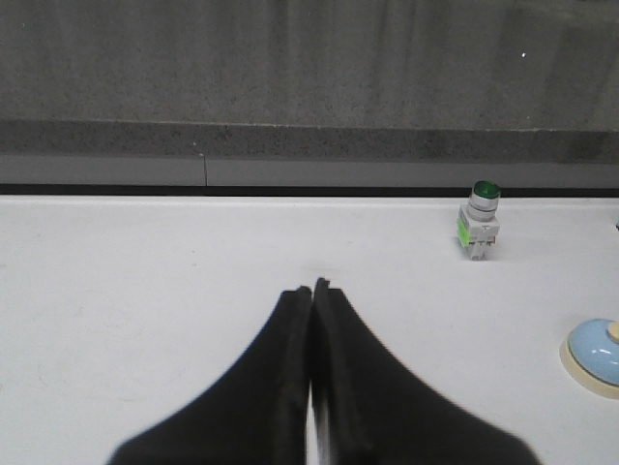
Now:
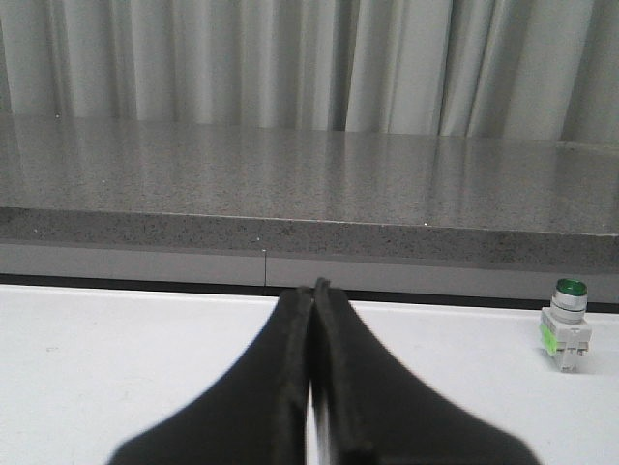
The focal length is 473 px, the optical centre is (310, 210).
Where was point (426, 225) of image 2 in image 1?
[361, 125]
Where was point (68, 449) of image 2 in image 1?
[33, 365]
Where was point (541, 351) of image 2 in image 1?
[455, 240]
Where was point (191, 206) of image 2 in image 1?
[119, 110]
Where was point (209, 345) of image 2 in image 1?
[155, 252]
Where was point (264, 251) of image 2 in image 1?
[201, 155]
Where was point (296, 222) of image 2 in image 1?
[231, 126]
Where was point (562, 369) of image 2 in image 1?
[472, 258]
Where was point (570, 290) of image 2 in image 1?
[484, 193]
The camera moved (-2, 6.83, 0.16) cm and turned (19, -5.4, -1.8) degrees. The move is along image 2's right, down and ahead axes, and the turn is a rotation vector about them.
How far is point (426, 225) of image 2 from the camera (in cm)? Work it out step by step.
Same point in image 1: (361, 125)
Lens distortion: small
Without the rotation = (361, 125) rotated by (-19, 5.4, 1.8) degrees = (407, 286)
Parallax in y = 286 - 225 = 61 px
Pixels from centre = 286 - 210 = 76 px
Depth = (focal length * move down - pixels from centre * move ahead) / parallax = (473 * 6.83 - 76 * 0.16) / 61 = (3230.59 - 12.16) / 61 = 3218.43 / 61 = 52.8 cm
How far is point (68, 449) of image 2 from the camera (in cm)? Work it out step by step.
Same point in image 1: (33, 365)
Lens distortion: small
Without the rotation = (33, 365) rotated by (-19, 5.4, 1.8) degrees = (39, 543)
Parallax in y = 543 - 449 = 94 px
Pixels from centre = 543 - 210 = 333 px
Depth = (focal length * move down - pixels from centre * move ahead) / parallax = (473 * 6.83 - 333 * 0.16) / 94 = (3230.59 - 53.28) / 94 = 3177.31 / 94 = 33.8 cm
